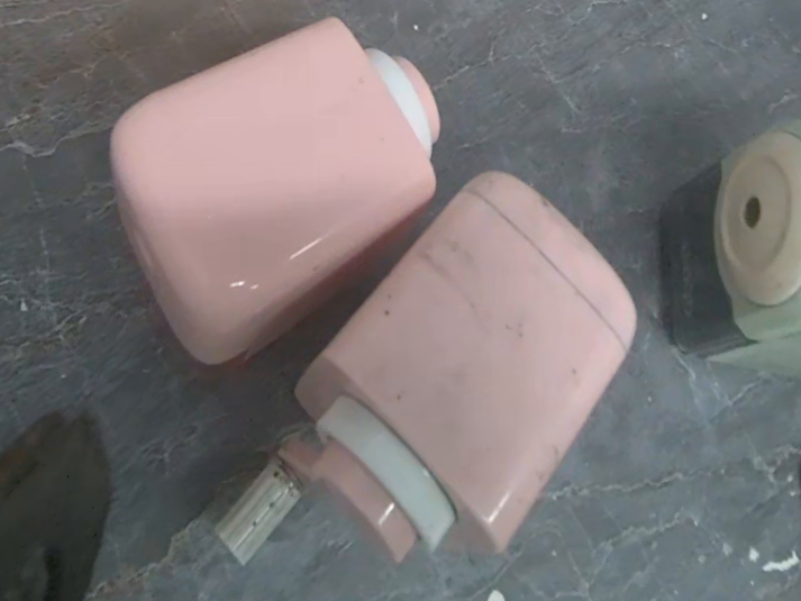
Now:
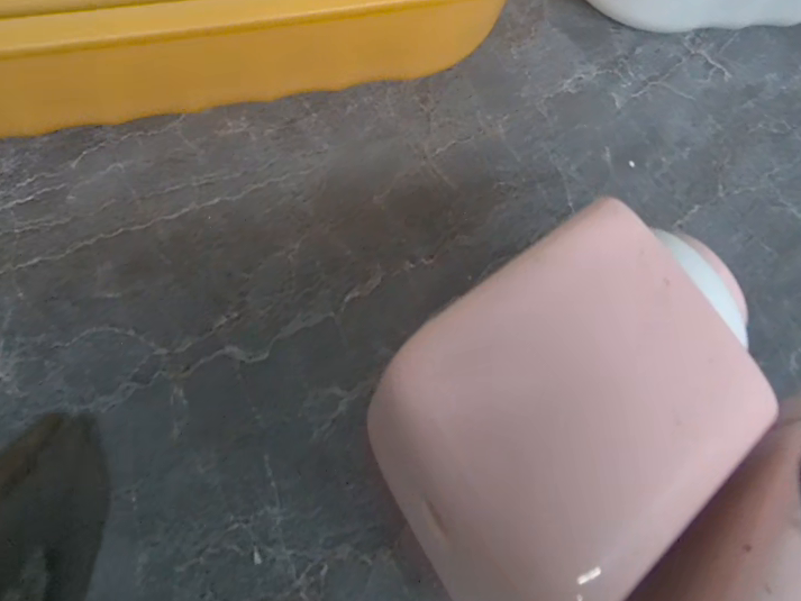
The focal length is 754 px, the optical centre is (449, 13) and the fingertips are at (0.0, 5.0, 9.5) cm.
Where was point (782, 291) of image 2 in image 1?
[527, 139]
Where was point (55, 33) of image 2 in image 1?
out of view
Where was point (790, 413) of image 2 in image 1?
[446, 192]
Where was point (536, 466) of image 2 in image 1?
[218, 204]
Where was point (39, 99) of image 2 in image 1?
out of view
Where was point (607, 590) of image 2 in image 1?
[256, 296]
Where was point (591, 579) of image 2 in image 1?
[241, 285]
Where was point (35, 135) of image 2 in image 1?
out of view
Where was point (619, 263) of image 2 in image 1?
[325, 63]
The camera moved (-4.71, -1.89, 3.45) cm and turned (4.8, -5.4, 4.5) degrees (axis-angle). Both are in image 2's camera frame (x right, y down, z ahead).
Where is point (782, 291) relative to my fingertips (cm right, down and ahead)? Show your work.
Same point in image 1: (527, 139)
Lens distortion: small
Corrected for the turn = (527, 139) rotated by (-4.8, 5.4, -4.5) degrees = (614, 198)
Shift in x = 614 − 782 = -168 px
Pixels from centre = 614 − 449 = 165 px
Depth = (focal length × move right − pixels from centre × move ahead) ÷ shift = (754 × (-4.71) − 165 × 3.45) ÷ (-168) = (-3551.34 − 569.25) ÷ (-168) = -4120.59 ÷ (-168) = 24.5 cm
Right of the camera ≈ 10.8 cm
Down from the camera ≈ 8.5 cm
Offset = (right, down, depth) − fingertips = (10.8, 8.5, 24.5) − (0.0, 5.0, 9.5) = (10.8, 3.5, 15.0) cm
If I closed now, would that point be between the fingertips? no
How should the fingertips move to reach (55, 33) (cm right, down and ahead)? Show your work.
Same point in image 1: out of view, so can't triangulate
Estimated depth ≈ 17.1 cm
Right of the camera = (x − centre x) × depth ÷ focal length = (55 − 449) × 17.1 ÷ 754 = -8.9 cm
Down from the camera = (y − centre y) × depth ÷ focal length = (33 − 13) × 17.1 ÷ 754 = 0.5 cm
Offset = (right, down, depth) − fingertips = (-8.9, 0.5, 17.1) − (0.0, 5.0, 9.5) = (-8.9, -4.5, 7.6) cm
If I closed now, would that point be between the fingertips? no
